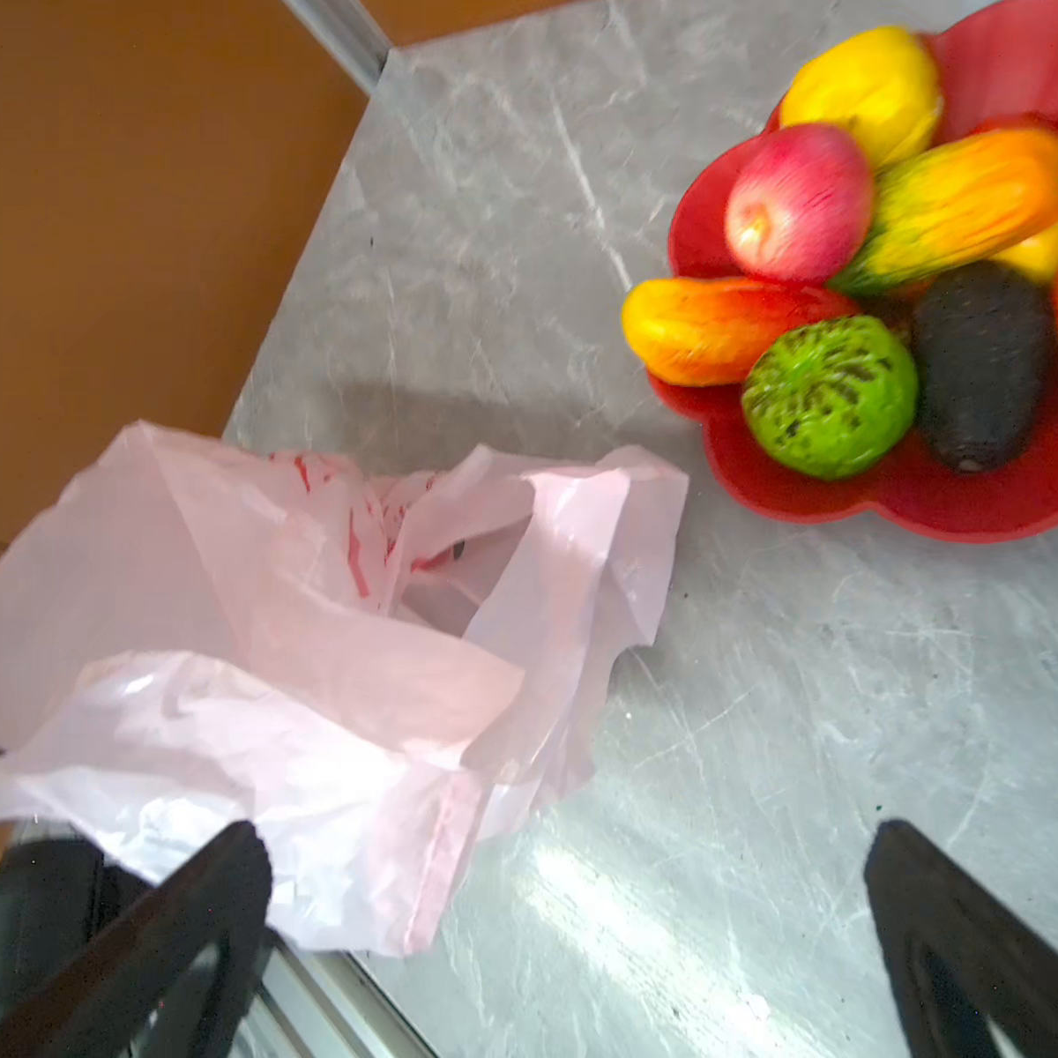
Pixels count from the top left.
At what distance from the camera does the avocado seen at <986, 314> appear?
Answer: 24.4 cm from the camera.
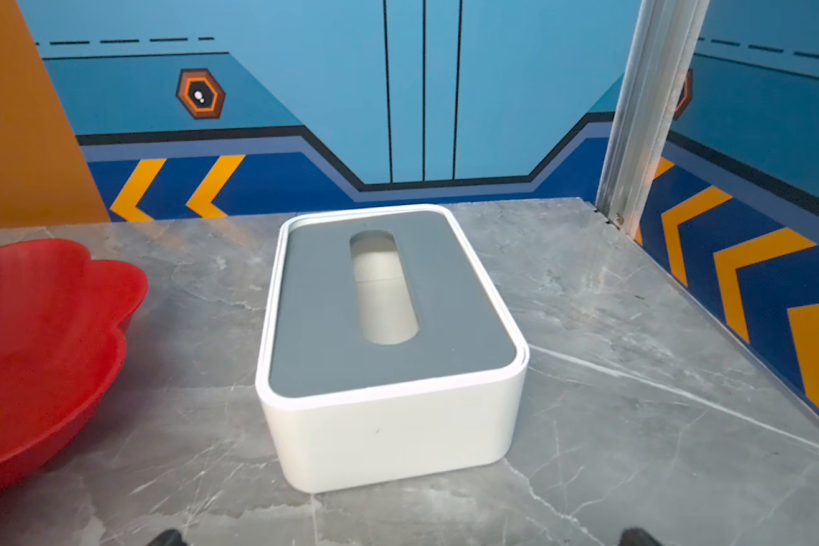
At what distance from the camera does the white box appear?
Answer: 18.2 cm from the camera.
